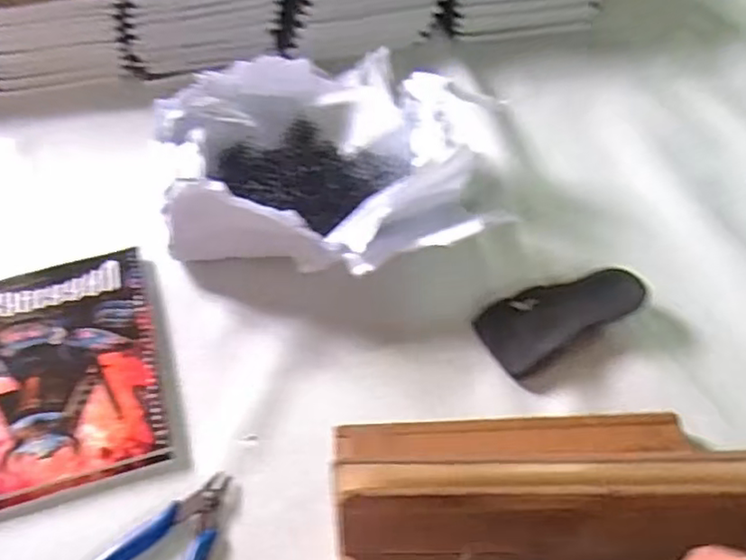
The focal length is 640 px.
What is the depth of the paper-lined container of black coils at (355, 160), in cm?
54.5
